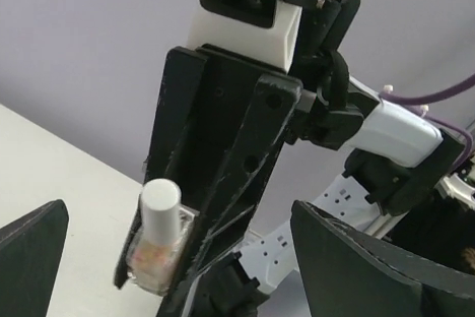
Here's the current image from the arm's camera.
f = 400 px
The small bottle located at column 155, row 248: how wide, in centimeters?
2.0 centimeters
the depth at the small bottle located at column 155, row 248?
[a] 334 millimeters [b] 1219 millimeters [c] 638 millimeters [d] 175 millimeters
d
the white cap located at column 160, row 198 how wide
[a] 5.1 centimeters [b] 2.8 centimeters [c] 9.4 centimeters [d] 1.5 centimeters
d
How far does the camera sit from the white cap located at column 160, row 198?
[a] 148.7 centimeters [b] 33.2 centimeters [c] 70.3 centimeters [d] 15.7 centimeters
d
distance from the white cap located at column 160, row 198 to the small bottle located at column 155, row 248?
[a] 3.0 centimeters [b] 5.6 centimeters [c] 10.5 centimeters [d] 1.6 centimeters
a
